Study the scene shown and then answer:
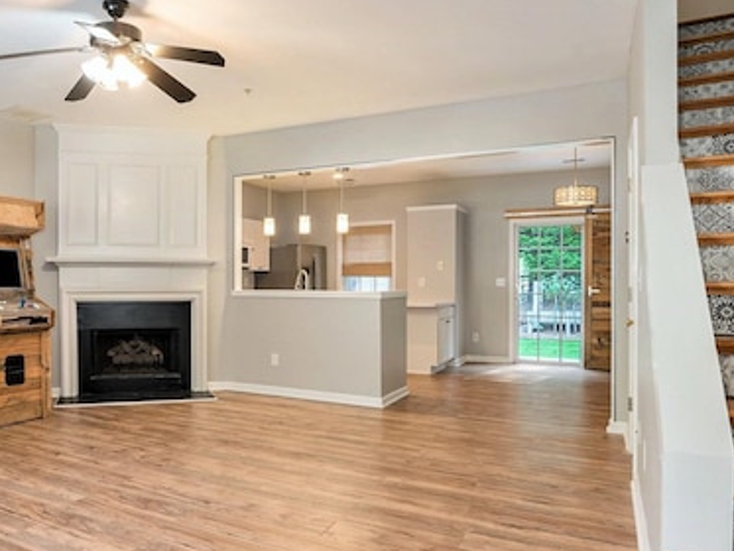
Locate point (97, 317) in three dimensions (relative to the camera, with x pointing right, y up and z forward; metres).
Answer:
(-2.70, -0.42, 5.20)

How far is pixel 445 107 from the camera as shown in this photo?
5.22 meters

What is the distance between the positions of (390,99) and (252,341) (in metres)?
2.72

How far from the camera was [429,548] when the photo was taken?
2.43 meters

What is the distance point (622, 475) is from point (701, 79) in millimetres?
2256

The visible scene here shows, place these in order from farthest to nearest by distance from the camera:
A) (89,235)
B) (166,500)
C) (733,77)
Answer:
(89,235) → (733,77) → (166,500)

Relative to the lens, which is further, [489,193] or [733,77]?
[489,193]

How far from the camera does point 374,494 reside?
302 centimetres

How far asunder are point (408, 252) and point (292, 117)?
3.57m

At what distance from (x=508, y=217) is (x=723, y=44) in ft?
15.8

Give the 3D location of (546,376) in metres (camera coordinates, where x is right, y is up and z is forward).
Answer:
(2.13, -1.26, 7.36)

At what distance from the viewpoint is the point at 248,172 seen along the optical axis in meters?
5.83

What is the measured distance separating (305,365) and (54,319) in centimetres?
241

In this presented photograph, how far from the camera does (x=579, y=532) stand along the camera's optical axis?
268 centimetres

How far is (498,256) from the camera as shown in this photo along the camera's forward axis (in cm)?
871

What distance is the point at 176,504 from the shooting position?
2708 mm

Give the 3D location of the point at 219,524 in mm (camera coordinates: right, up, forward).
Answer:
(-701, -1171, 2522)

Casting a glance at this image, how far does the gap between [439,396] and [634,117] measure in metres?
3.18

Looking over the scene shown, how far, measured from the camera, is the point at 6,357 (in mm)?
4066

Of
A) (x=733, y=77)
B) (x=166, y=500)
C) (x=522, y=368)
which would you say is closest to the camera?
(x=166, y=500)

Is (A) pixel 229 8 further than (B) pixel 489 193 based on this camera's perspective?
No

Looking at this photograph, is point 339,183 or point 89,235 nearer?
point 89,235

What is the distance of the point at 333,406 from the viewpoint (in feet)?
17.2
